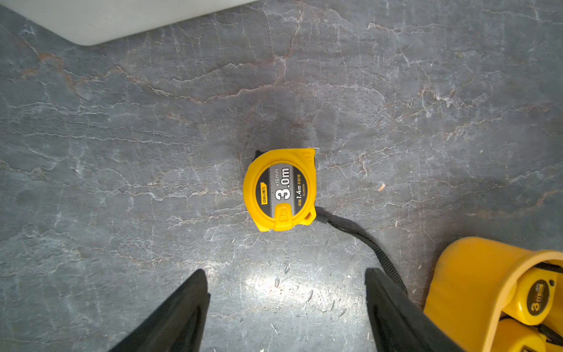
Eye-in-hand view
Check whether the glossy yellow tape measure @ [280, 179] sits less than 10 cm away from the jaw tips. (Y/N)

Y

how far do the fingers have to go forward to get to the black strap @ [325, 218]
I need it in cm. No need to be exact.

9 cm

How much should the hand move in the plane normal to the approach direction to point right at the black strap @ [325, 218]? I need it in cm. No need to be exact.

right 4 cm / down 3 cm

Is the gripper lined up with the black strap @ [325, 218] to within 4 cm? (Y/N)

N

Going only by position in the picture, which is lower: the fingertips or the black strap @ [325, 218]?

the fingertips

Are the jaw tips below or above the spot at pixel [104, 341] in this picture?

above

